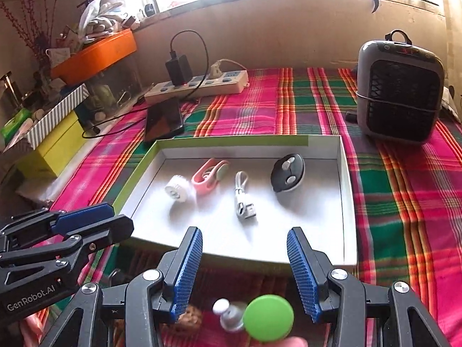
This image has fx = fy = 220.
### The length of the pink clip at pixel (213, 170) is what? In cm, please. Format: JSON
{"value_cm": 4.7}

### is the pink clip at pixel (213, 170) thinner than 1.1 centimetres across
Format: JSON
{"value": false}

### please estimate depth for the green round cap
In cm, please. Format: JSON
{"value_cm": 12.2}

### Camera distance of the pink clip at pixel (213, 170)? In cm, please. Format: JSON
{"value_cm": 24.5}

